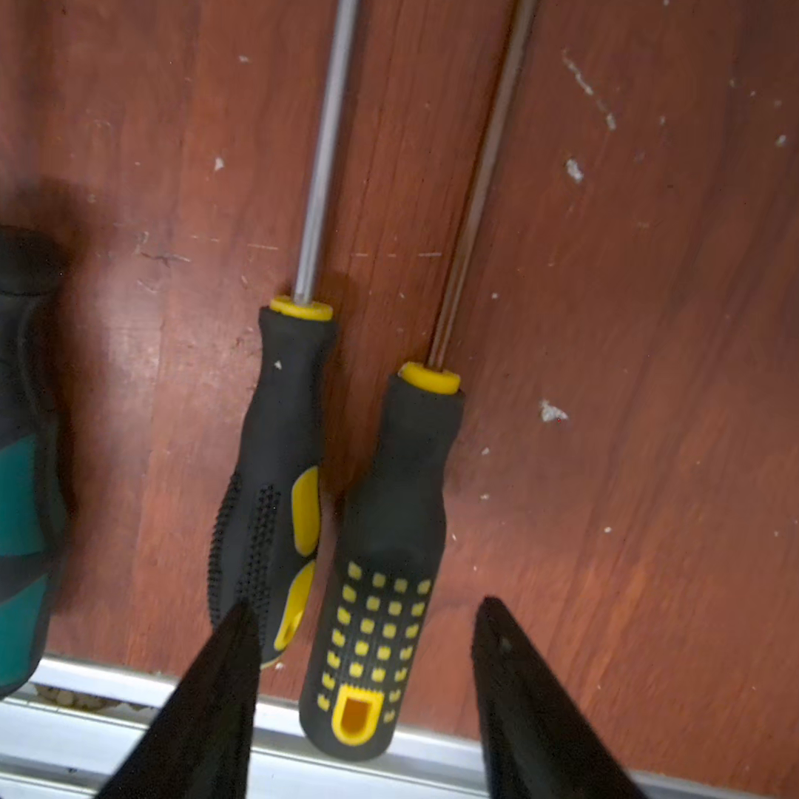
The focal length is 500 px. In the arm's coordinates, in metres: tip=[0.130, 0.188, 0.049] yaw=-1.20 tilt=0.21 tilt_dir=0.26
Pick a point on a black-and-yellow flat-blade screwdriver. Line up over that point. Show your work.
Black-and-yellow flat-blade screwdriver: at (392, 529)
Where the gripper would land: (377, 566)
Offset right in the image ≈ 0.003 m
Offset up in the image ≈ 0.008 m
Image right, in the arm's axes = (cos(yaw), sin(yaw)) = (cos(-1.20), sin(-1.20)) = (0.362, -0.932)
Image up, in the arm's axes = (-sin(yaw), cos(yaw)) = (0.932, 0.362)
Move = offset right × image right + offset up × image up = 0.003 × (0.362, -0.932) + 0.008 × (0.932, 0.362) = (0.009, 0.000) m
Goal = tip + move = (0.130, 0.188) + (0.009, 0.000) = (0.139, 0.188) m
Distance to move = √(0.009² + 0.000²) = 0.009 m
Lined up before the move (within 0.02 m)? 0.009 < 0.02, so yes
